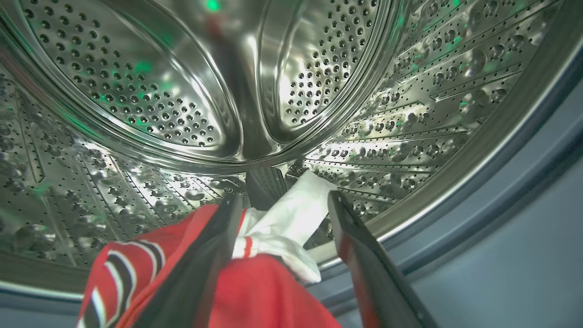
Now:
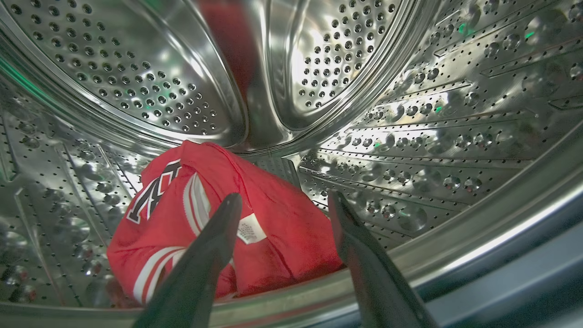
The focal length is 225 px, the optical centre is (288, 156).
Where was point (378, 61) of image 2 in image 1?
[353, 85]
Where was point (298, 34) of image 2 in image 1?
[285, 62]
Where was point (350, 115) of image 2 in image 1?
[331, 130]
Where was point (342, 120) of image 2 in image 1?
[324, 134]
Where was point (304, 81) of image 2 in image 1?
[290, 101]
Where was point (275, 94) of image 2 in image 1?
[265, 112]
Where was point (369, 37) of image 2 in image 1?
[344, 65]
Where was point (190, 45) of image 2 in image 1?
[192, 70]
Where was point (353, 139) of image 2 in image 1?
[333, 151]
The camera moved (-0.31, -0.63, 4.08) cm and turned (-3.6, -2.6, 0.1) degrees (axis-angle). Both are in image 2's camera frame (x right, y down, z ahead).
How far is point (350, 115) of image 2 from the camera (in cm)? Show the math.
Same point in image 1: (331, 130)
Lens distortion: small
With the camera's turn undone = (331, 130) rotated by (3.6, 2.6, -0.1) degrees = (342, 115)
Shift in x = 342 − 350 = -8 px, too small to triangulate
Depth by eye ≈ 32.4 cm
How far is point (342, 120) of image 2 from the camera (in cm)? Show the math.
Same point in image 1: (324, 134)
Lens distortion: small
With the camera's turn undone = (324, 134) rotated by (3.6, 2.6, -0.1) degrees = (335, 119)
Shift in x = 335 − 342 = -7 px, too small to triangulate
Depth by eye ≈ 33.0 cm
